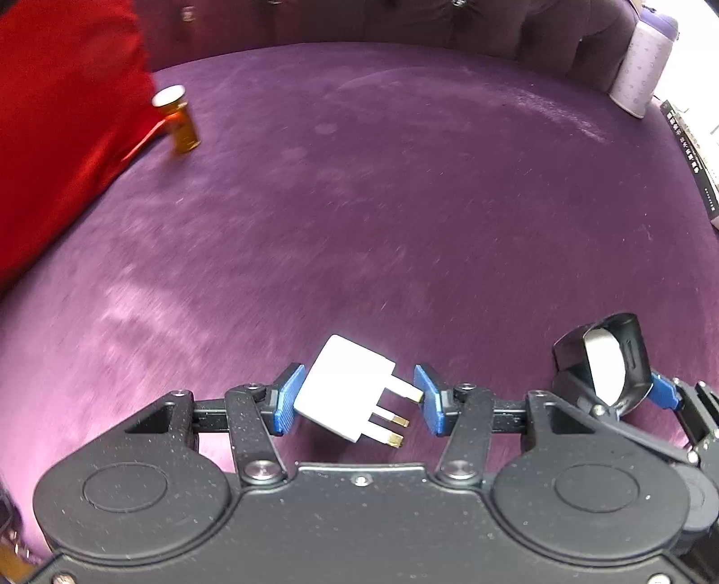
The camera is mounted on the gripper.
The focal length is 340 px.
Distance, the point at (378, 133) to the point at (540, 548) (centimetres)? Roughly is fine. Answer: Roughly 25 centimeters.
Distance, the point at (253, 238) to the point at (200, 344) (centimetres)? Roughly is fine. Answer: Roughly 7 centimeters.
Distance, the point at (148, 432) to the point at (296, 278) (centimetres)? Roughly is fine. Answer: Roughly 13 centimeters.
